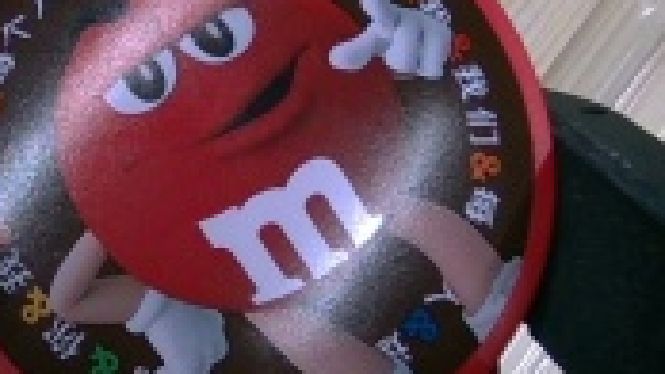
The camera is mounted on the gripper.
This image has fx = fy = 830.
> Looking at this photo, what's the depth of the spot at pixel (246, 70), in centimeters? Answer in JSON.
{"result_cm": 7.1}
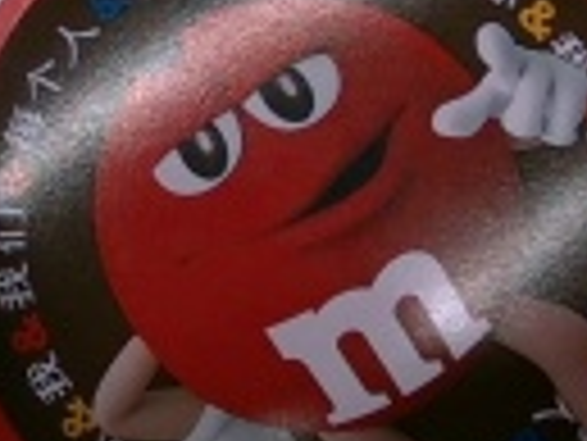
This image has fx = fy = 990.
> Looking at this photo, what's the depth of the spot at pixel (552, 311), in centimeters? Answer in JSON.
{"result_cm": 7.5}
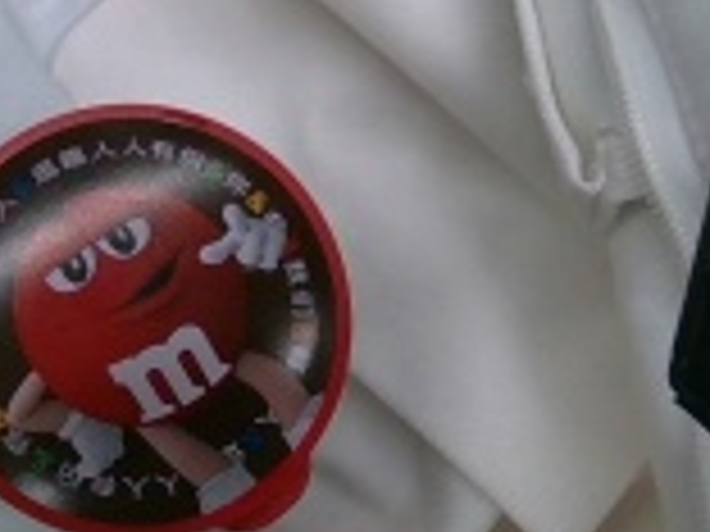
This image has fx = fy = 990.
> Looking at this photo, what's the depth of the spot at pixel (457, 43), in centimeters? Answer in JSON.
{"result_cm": 20.4}
